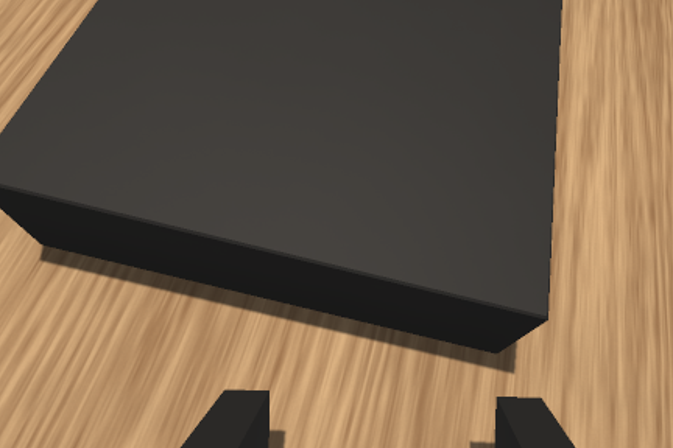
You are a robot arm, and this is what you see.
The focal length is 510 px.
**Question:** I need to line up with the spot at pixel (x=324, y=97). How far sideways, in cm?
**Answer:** That's 2 cm left.

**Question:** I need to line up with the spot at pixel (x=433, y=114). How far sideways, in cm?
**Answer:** That's 2 cm right.

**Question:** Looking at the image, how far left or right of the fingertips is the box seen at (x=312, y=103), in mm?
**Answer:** 25 mm left, roughly.

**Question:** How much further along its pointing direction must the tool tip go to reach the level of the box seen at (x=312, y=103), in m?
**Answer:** Roughly 0.04 m.

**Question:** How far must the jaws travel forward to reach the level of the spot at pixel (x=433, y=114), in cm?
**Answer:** Around 5 cm forward.

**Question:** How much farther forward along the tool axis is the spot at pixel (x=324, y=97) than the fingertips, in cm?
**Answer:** 5 cm in the pointing direction.

